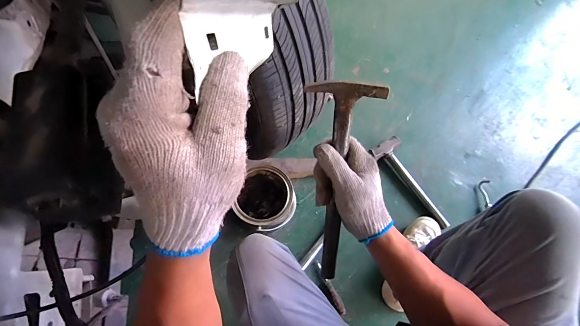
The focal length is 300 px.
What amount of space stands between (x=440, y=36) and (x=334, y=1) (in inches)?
18.10

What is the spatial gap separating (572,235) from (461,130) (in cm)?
69.6

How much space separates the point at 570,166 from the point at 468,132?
33.3cm

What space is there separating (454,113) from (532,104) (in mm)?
290

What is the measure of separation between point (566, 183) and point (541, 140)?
6.33 inches

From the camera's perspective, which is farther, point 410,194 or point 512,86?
point 512,86

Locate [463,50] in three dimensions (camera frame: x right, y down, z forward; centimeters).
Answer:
(69.3, -44.6, 119.6)

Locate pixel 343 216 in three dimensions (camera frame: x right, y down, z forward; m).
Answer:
(0.069, 0.069, 0.386)

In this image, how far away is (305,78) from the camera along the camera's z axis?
0.56m

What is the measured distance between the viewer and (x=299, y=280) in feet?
1.99

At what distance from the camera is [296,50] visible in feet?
1.69

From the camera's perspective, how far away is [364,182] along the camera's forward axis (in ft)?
1.20

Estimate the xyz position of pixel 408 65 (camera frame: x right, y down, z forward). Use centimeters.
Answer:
(45.2, -37.1, 114.5)

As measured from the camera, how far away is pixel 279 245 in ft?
2.22

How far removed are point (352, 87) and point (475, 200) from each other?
2.673 feet

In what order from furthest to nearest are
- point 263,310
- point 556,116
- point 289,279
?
point 556,116 → point 289,279 → point 263,310

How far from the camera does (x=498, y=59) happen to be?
1188 millimetres

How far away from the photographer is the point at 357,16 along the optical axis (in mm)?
1154

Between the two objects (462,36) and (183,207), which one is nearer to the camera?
(183,207)

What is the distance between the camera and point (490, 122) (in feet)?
3.51

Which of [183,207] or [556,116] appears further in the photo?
[556,116]

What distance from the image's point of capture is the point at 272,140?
0.63 m

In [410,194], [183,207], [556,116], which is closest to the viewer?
[183,207]
